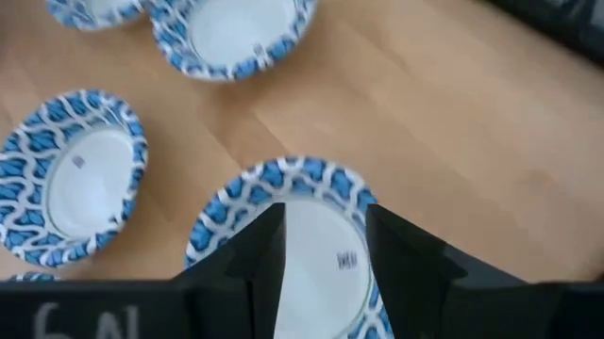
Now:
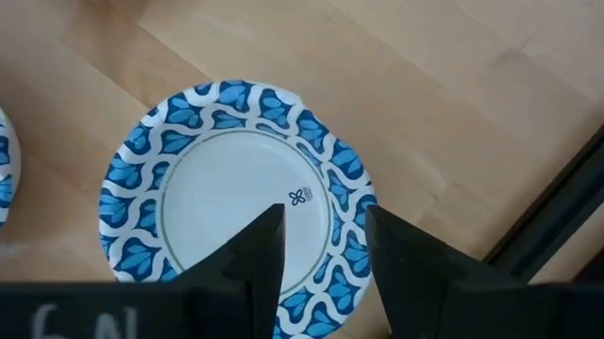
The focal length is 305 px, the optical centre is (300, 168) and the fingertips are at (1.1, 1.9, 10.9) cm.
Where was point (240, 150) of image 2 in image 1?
[306, 212]
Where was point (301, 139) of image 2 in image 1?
[357, 211]
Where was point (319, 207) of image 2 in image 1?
[362, 272]
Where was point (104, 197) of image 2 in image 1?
[197, 225]
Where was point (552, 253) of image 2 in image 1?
out of view
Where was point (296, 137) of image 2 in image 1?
[353, 208]
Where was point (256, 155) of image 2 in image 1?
[318, 219]
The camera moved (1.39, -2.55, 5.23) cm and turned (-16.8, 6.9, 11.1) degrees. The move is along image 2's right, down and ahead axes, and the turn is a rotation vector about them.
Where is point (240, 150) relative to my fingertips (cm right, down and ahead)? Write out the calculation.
Match in image 1: (306, 212)
Lens distortion: small
With the camera's turn undone = (306, 212) rotated by (16.8, -6.9, -11.1) degrees = (269, 124)
Disparity in x = 269 − 240 = 29 px
Pixels from centre = 269 − 300 = -31 px
Depth = (focal length × move right − pixels from centre × move ahead) ÷ disparity = (305 × 1.39 − (-31) × 5.23) ÷ 29 = (423.95 − (-162.13)) ÷ 29 = 586.08 ÷ 29 = 20.2 cm
Right of the camera = (x − centre x) × depth ÷ focal length = (240 − 300) × 20.2 ÷ 305 = -4.0 cm
Down from the camera = (y − centre y) × depth ÷ focal length = (150 − 168) × 20.2 ÷ 305 = -1.2 cm
Offset = (right, down, depth) − fingertips = (-4.0, -1.2, 20.2) − (1.1, 1.9, 10.9) = (-5.1, -3.1, 9.3) cm
Between the fingers? no
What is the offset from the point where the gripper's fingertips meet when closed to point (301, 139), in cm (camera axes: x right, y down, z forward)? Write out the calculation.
Match in image 1: (357, 211)
Lens distortion: small
With the camera's turn undone = (357, 211) rotated by (16.8, -6.9, -11.1) degrees = (318, 113)
Disparity in y = 113 − 139 = -26 px
Pixels from centre = 113 − 168 = -55 px
Depth = (focal length × move down − pixels from centre × move ahead) ÷ disparity = (305 × (-2.55) − (-55) × 5.23) ÷ (-26) = (-777.75 − (-287.65)) ÷ (-26) = -490.1 ÷ (-26) = 18.9 cm
Right of the camera = (x − centre x) × depth ÷ focal length = (301 − 300) × 18.9 ÷ 305 = 0.1 cm
Down from the camera = (y − centre y) × depth ÷ focal length = (139 − 168) × 18.9 ÷ 305 = -1.8 cm
Offset = (right, down, depth) − fingertips = (0.1, -1.8, 18.9) − (1.1, 1.9, 10.9) = (-1.0, -3.7, 8.0) cm
Between the fingers? no
